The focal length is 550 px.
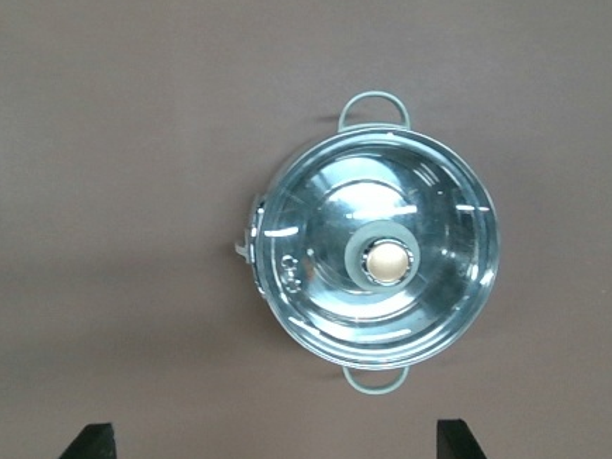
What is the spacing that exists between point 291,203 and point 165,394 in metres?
0.303

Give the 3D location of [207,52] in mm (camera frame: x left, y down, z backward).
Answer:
(113, -203, -629)

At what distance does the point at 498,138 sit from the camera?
0.648m

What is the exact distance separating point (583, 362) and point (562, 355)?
0.030m

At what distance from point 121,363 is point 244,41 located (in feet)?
1.361

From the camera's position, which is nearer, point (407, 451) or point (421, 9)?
point (421, 9)

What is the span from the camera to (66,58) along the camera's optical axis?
626 millimetres

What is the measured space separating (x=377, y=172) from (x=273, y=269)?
0.548ft

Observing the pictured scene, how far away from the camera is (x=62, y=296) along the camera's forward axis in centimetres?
65.9

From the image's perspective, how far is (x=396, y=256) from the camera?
47.7 centimetres

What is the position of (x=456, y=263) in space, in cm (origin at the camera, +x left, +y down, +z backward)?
(-15.9, 3.6, -57.3)

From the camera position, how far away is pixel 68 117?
634mm

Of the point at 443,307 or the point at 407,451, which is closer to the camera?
the point at 443,307

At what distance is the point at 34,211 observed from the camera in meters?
0.646

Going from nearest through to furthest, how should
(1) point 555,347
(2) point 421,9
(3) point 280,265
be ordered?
(3) point 280,265, (2) point 421,9, (1) point 555,347

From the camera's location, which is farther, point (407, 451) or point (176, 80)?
point (407, 451)

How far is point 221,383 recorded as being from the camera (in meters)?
0.677

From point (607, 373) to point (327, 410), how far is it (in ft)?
1.189

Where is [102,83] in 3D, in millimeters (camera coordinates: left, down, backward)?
(235, -168, -630)

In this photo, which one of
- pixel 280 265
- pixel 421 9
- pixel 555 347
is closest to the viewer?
pixel 280 265

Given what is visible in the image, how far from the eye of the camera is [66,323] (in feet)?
2.175

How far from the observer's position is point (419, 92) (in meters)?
0.640

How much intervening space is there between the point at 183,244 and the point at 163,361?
5.84 inches
